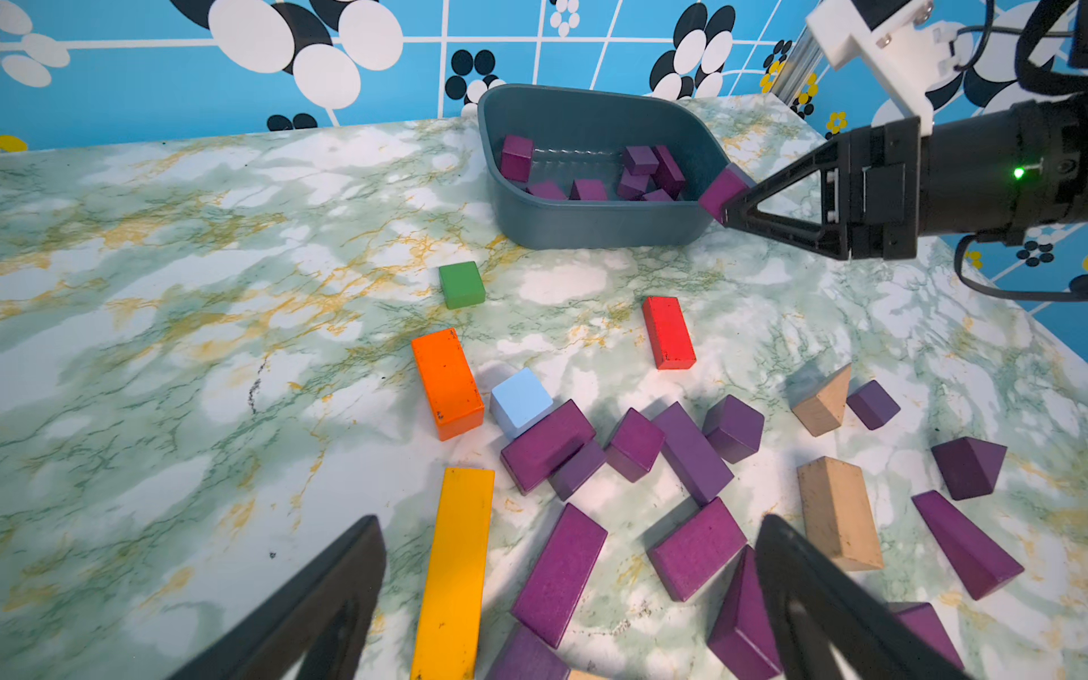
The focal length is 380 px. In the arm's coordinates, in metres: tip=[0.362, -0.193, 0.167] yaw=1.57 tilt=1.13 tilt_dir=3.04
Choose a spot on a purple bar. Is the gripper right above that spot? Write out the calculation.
Purple bar: at (559, 573)
Where the gripper would land: (504, 586)
Error right in the image ≈ 0.028 m
Error up in the image ≈ 0.005 m
Image right, in the arm's axes = (cos(yaw), sin(yaw)) = (cos(1.57), sin(1.57)) = (0.001, 1.000)
Image up, in the arm's axes = (-sin(yaw), cos(yaw)) = (-1.000, 0.001)
Move = error right × image right + error up × image up = 0.028 × (0.001, 1.000) + 0.005 × (-1.000, 0.001) = (-0.005, 0.028) m
Goal = tip + move = (0.362, -0.193) + (-0.005, 0.028) = (0.357, -0.165) m
Distance to move = √((-0.005)² + 0.028²) = 0.028 m
Lined up (within 0.02 m)? 0.028 ≥ 0.02, so no
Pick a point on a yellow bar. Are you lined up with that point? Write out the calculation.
Yellow bar: at (456, 576)
Where the gripper would land: (504, 586)
Error right in the image ≈ -0.027 m
Error up in the image ≈ 0.003 m
Image right, in the arm's axes = (cos(yaw), sin(yaw)) = (cos(1.57), sin(1.57)) = (0.001, 1.000)
Image up, in the arm's axes = (-sin(yaw), cos(yaw)) = (-1.000, 0.001)
Move = error right × image right + error up × image up = -0.027 × (0.001, 1.000) + 0.003 × (-1.000, 0.001) = (-0.003, -0.027) m
Goal = tip + move = (0.362, -0.193) + (-0.003, -0.027) = (0.359, -0.220) m
Distance to move = √((-0.003)² + (-0.027)²) = 0.027 m
Lined up (within 0.02 m)? 0.027 ≥ 0.02, so no
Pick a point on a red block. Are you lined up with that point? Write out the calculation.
Red block: at (667, 331)
Where the gripper would land: (504, 586)
Error right in the image ≈ 0.119 m
Error up in the image ≈ 0.168 m
Image right, in the arm's axes = (cos(yaw), sin(yaw)) = (cos(1.57), sin(1.57)) = (0.001, 1.000)
Image up, in the arm's axes = (-sin(yaw), cos(yaw)) = (-1.000, 0.001)
Move = error right × image right + error up × image up = 0.119 × (0.001, 1.000) + 0.168 × (-1.000, 0.001) = (-0.168, 0.119) m
Goal = tip + move = (0.362, -0.193) + (-0.168, 0.119) = (0.194, -0.074) m
Distance to move = √((-0.168)² + 0.119²) = 0.206 m
Lined up (within 0.02 m)? 0.206 ≥ 0.02, so no
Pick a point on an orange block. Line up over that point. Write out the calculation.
Orange block: at (448, 381)
Where the gripper would land: (504, 586)
Error right in the image ≈ -0.047 m
Error up in the image ≈ 0.098 m
Image right, in the arm's axes = (cos(yaw), sin(yaw)) = (cos(1.57), sin(1.57)) = (0.001, 1.000)
Image up, in the arm's axes = (-sin(yaw), cos(yaw)) = (-1.000, 0.001)
Move = error right × image right + error up × image up = -0.047 × (0.001, 1.000) + 0.098 × (-1.000, 0.001) = (-0.098, -0.047) m
Goal = tip + move = (0.362, -0.193) + (-0.098, -0.047) = (0.264, -0.240) m
Distance to move = √((-0.098)² + (-0.047)²) = 0.109 m
Already lined up (within 0.02 m)? 0.109 ≥ 0.02, so no
